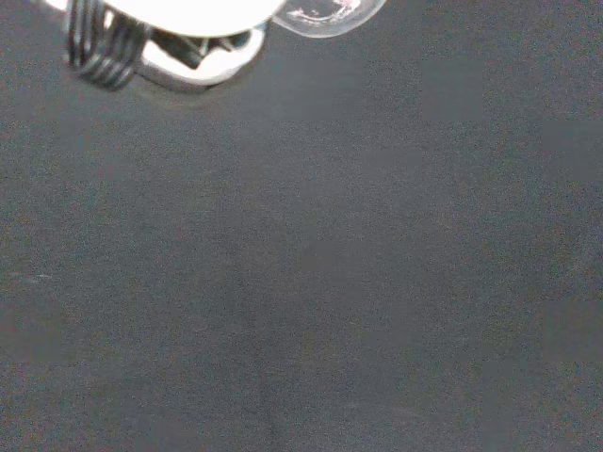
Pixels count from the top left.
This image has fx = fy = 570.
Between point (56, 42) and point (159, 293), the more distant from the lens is point (56, 42).
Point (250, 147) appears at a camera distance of 355 mm.
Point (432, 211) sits 353 mm from the camera.
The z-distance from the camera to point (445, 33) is 419 mm.
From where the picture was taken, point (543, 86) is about 410 mm away.
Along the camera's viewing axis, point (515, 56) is 419 mm out.
